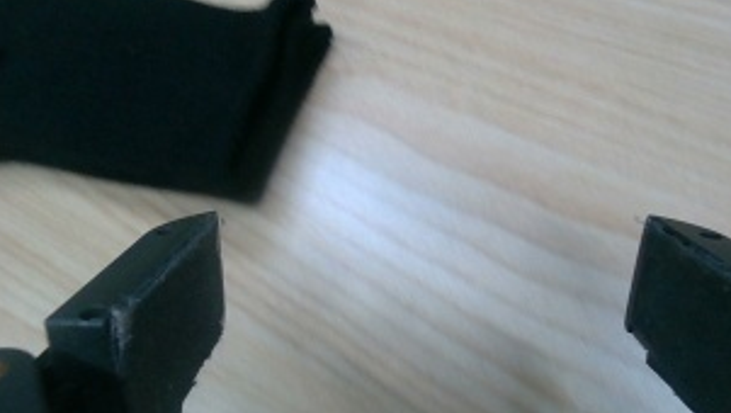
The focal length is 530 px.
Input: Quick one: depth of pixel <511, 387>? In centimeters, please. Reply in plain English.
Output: The camera sees pixel <511, 387> at a depth of 12.3 cm.
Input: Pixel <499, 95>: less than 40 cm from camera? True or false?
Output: true
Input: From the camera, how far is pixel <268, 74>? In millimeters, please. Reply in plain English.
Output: The distance from the camera to pixel <268, 74> is 170 mm.
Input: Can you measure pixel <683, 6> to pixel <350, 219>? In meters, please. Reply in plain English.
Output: From pixel <683, 6> to pixel <350, 219> it is 0.135 m.
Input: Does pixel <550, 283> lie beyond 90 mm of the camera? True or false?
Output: true
